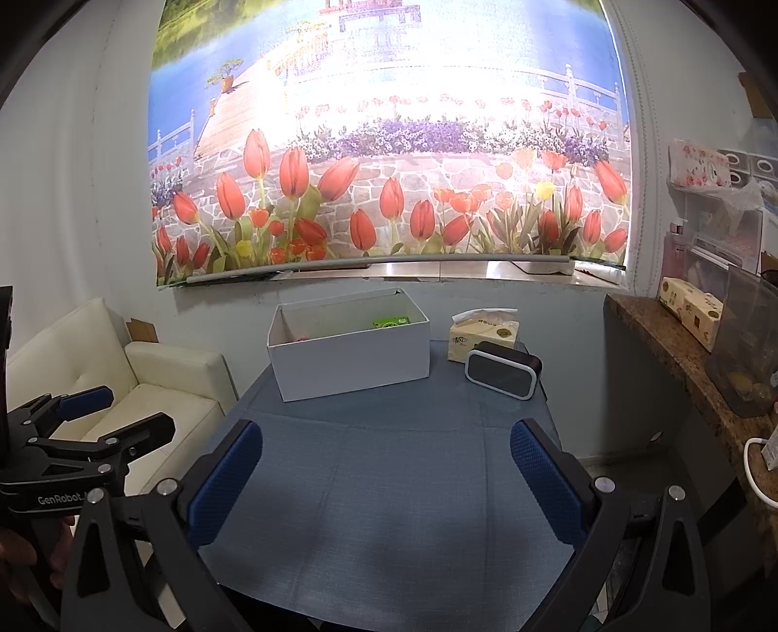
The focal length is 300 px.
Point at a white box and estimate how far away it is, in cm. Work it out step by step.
Location: (344, 356)
Opposite edges: (269, 355), (429, 329)
Apparent size = √((429 - 269)² + (355 - 329)²) = 162 px
True size ≈ 28.1 cm
Depth = focal length × true size / apparent size = 300 × 28.1 / 162 = 52.0 cm
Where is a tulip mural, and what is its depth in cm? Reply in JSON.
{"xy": [433, 165], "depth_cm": 59.0}
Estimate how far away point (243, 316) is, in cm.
88.8
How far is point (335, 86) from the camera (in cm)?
50.8
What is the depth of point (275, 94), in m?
0.520
